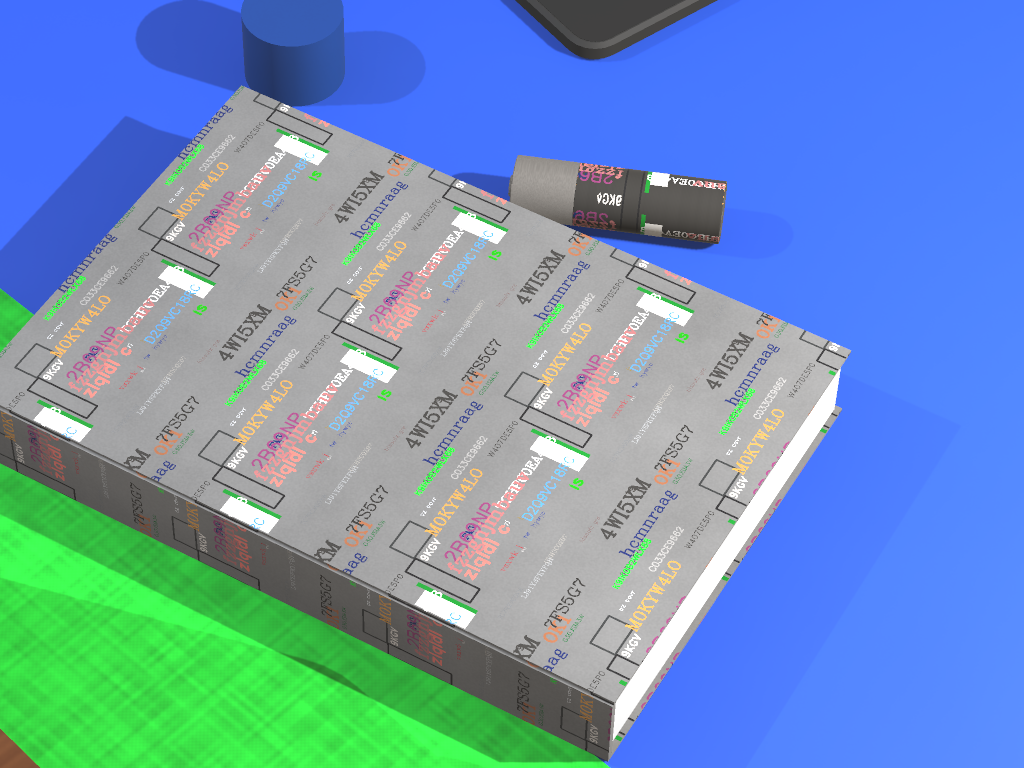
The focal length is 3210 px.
Distance of the battery near (620,198) from the lens, in inches?

41.4

Is the surface at (350,253) less than 21 inches away from where the picture was taken? True or false?

False

Along the viewing direction, how far away is the cylinder near (294,49), in inches?

42.5

What's the range from the camera to the surface at (263,483), in inches?

37.6

Estimate the distance that separates the battery near (620,198) and the cylinder near (294,49). (in inches)

4.9

Calculate the distance from the surface at (350,253) to the surface at (279,488). (in inches)

3.8

camera to the surface at (323,282) distance pls
(in inches)

39.7

